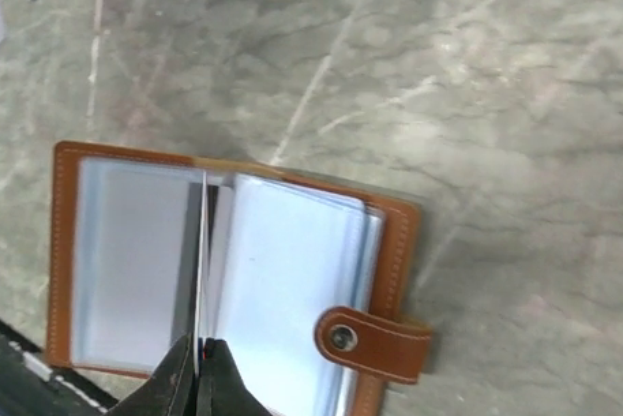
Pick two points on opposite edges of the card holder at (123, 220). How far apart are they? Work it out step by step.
Actual size ≈ 15.8 cm
Edges: (51, 248), (430, 335)
Size in pixels = √((430 - 51)² + (335 - 248)²) = 389 px
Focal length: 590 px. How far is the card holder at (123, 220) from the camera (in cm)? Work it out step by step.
Depth = focal length · actual size / size in pixels = 590 · 15.8 / 389 = 24.0 cm
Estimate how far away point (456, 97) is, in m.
0.194
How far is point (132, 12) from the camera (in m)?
0.280
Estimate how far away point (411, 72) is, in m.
0.202
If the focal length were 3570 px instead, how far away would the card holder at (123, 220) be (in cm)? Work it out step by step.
Depth = focal length · actual size / size in pixels = 3570 · 15.8 / 389 = 145.0 cm
